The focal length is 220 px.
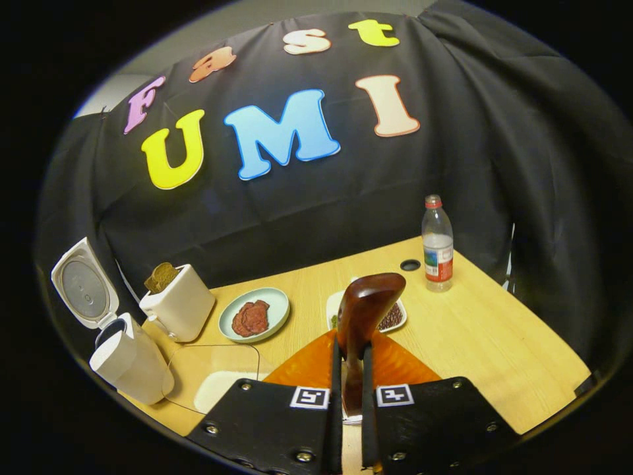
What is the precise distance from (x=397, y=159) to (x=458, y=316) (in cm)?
58.5

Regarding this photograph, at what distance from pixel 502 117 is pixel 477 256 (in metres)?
0.584

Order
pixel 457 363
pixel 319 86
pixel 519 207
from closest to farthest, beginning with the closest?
pixel 457 363 < pixel 519 207 < pixel 319 86

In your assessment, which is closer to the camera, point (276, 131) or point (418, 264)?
point (418, 264)

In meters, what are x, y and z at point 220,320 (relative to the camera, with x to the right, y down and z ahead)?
(-0.266, 0.245, 0.490)

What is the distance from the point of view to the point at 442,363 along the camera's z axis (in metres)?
0.227

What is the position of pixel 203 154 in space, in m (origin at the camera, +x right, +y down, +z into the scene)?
(-0.437, -0.347, 0.657)

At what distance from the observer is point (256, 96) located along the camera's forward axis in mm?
584

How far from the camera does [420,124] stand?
1.921 feet

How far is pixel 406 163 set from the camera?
64.7 cm

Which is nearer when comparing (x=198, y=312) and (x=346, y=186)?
(x=198, y=312)

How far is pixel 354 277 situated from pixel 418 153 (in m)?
0.528

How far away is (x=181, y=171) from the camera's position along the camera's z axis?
67.1 cm

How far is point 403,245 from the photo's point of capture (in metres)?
0.624

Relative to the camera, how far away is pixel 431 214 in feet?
1.119

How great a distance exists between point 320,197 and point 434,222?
439 millimetres

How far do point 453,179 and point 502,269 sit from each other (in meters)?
0.429

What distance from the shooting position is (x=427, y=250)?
14.29 inches

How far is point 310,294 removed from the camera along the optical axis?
0.538 metres

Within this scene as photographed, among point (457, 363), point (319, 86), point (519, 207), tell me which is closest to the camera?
point (457, 363)

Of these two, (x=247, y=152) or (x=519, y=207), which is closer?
(x=519, y=207)

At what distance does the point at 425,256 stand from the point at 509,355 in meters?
0.273

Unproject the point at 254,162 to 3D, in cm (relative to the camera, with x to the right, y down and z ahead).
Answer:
(-22.4, -29.0, 67.7)
